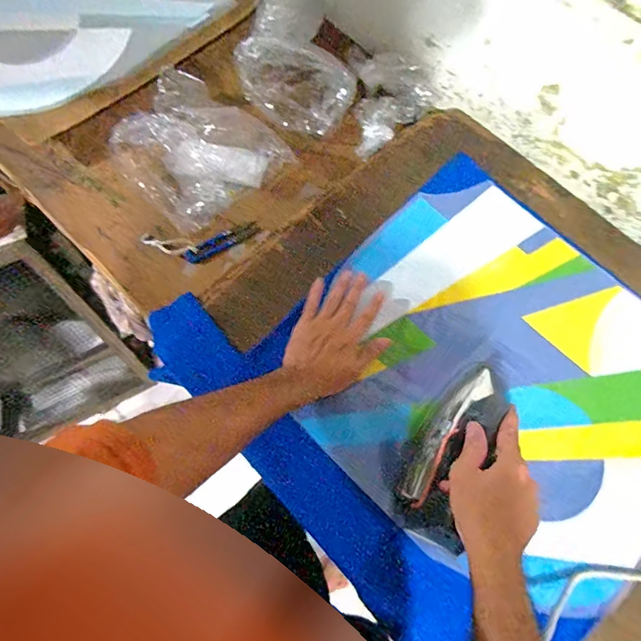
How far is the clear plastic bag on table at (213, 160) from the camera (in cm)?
64.5
